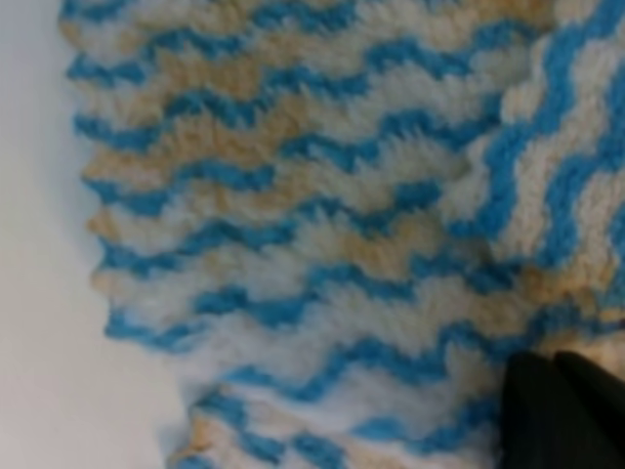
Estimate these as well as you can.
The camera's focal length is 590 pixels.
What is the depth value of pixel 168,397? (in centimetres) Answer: 12.7 cm
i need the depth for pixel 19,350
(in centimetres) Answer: 12.6 cm
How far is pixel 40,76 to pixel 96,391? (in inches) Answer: 2.6 in
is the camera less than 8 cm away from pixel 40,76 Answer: no
